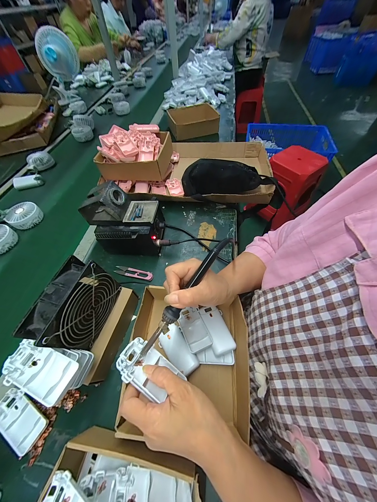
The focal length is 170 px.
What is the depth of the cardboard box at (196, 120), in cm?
83.5
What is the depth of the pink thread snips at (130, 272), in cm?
43.1
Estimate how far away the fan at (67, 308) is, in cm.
27.9
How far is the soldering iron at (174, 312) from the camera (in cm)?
24.3
